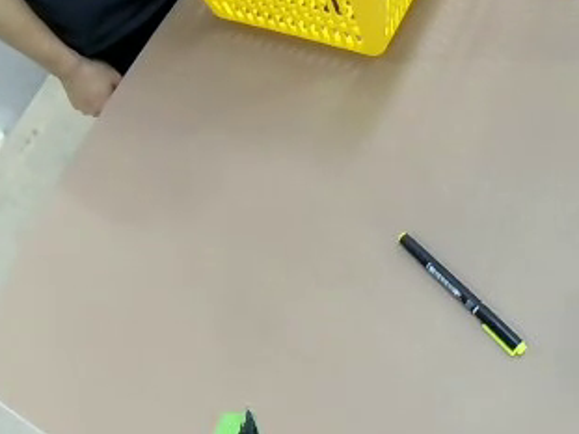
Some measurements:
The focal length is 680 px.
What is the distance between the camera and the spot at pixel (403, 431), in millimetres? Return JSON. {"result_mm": 474}
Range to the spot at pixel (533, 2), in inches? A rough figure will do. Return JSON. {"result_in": 24}
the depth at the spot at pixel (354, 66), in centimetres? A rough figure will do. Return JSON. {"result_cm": 62}
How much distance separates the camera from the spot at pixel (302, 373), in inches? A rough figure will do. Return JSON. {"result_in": 20}
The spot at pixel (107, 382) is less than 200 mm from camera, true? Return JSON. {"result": false}
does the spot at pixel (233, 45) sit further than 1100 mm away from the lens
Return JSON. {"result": false}
